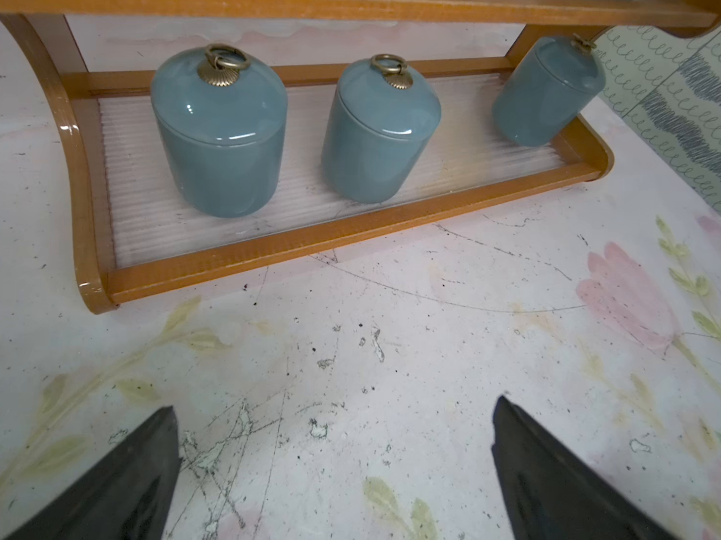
Camera distance of the sage green tea canister @ (216, 92)? (in inches) Number only. 6.9
In the image from the wrist camera, what shift lines the gripper up on the sage green tea canister @ (216, 92)? (in inches) left 2.5 and up 3.0
